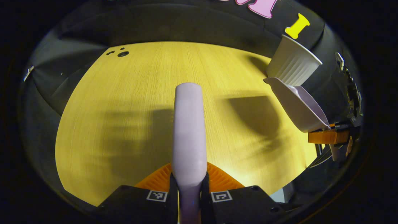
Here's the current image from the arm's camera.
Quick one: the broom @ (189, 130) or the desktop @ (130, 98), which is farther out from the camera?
the desktop
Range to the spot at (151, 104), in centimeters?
roughly 25.7 cm
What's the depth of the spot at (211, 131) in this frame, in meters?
roughly 0.252 m
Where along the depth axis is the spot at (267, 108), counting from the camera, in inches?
roughly 13.1 in
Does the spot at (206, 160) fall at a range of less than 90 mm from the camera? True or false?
false
